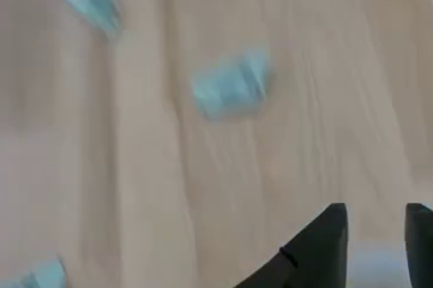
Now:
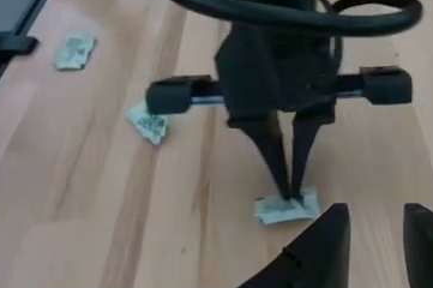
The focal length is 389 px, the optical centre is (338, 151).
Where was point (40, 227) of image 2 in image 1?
[4, 147]
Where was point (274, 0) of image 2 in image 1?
out of view
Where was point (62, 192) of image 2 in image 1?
[18, 106]
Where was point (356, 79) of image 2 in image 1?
moved
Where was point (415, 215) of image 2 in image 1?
on the gripper
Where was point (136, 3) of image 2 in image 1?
out of view
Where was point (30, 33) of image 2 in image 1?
out of view
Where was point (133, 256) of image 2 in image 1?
[111, 168]
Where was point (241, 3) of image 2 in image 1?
moved
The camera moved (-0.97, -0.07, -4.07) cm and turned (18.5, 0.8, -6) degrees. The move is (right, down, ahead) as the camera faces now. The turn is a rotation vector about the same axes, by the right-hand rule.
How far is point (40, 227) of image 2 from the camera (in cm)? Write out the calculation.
Same point in image 1: (4, 147)
Lens distortion: too large to triangulate
Depth by eye ≈ 29.8 cm
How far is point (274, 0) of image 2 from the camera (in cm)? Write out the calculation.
Same point in image 1: out of view, so can't triangulate
Depth by eye ≈ 22.8 cm
